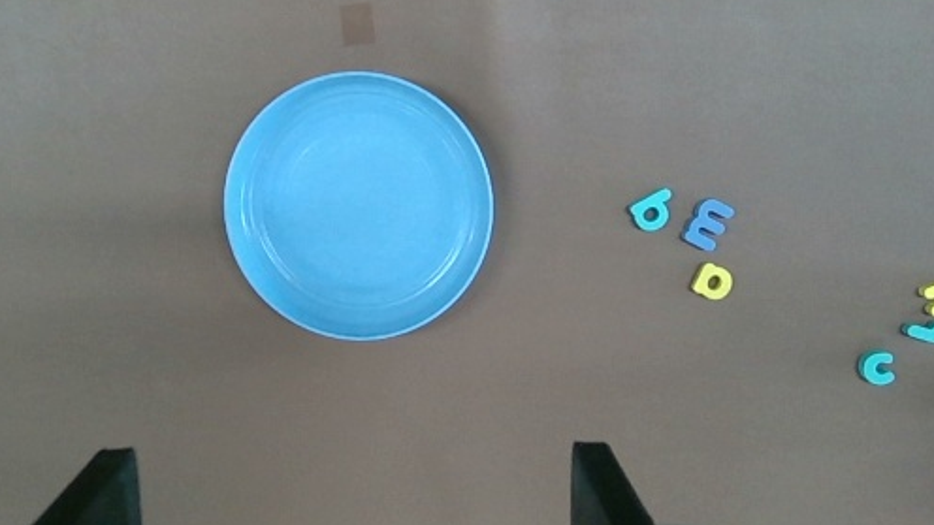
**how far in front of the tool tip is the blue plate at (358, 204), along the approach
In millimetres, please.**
390

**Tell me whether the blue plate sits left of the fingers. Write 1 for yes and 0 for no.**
1

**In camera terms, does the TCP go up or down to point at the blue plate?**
up

